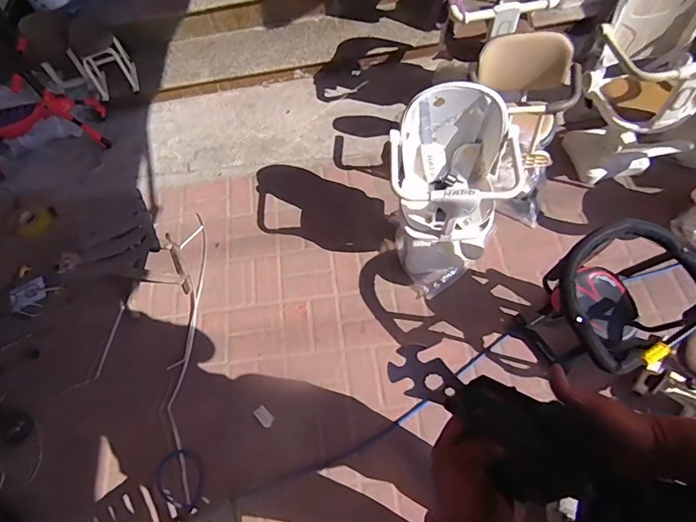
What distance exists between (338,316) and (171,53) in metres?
1.454

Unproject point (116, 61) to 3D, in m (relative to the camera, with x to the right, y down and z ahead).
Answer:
(-1.021, -0.878, 1.821)

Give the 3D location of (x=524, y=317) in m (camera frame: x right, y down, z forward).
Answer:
(0.569, 0.184, 1.478)

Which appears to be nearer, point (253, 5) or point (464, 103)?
point (464, 103)

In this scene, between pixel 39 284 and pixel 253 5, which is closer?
pixel 39 284

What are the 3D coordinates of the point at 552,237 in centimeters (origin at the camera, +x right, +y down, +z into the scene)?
(70.8, -8.1, 159.6)

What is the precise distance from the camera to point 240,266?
1.640 metres

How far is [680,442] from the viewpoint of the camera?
0.464 meters

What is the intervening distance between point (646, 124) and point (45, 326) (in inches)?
83.39

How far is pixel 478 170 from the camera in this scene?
53.21 inches

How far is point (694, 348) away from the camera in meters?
1.152

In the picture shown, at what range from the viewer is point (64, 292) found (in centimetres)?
154.1

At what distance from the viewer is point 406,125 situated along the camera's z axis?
4.085ft

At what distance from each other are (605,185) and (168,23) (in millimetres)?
1914

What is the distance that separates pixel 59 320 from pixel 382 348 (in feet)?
3.867

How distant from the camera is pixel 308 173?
1.781 metres

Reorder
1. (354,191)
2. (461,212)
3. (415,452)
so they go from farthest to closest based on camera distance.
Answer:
(354,191)
(415,452)
(461,212)

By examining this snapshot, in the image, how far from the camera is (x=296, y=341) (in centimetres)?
149.4

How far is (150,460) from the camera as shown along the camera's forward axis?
133.9 centimetres

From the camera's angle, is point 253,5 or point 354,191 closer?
point 354,191

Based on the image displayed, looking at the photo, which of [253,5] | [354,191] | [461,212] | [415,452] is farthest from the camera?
[253,5]

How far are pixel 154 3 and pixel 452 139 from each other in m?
1.691

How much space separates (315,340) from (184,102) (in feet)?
4.205
